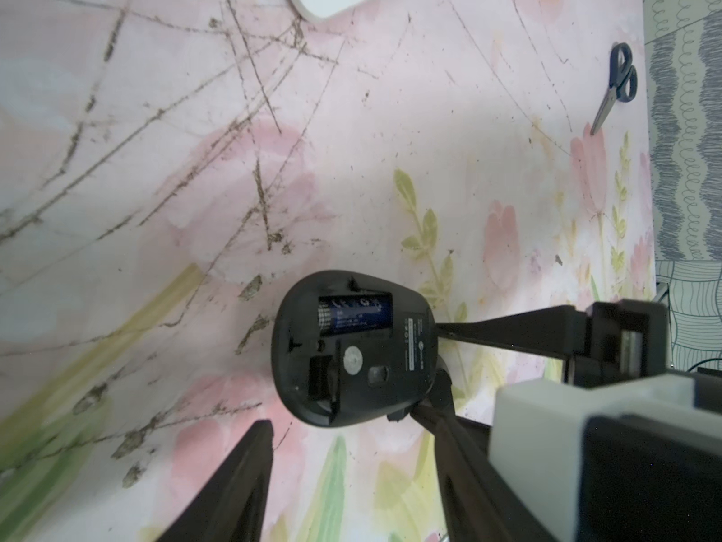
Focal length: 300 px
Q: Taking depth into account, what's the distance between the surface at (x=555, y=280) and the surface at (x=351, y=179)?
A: About 9.8 inches
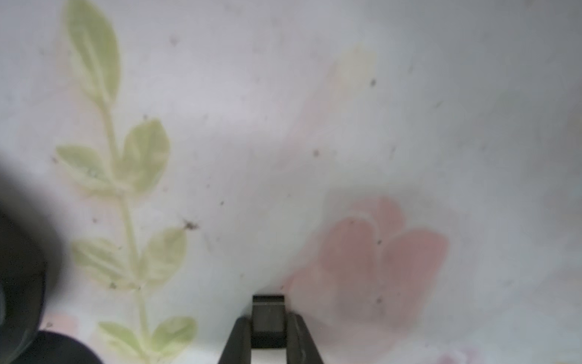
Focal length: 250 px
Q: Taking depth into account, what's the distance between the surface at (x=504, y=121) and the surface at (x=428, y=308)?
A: About 2.6 inches
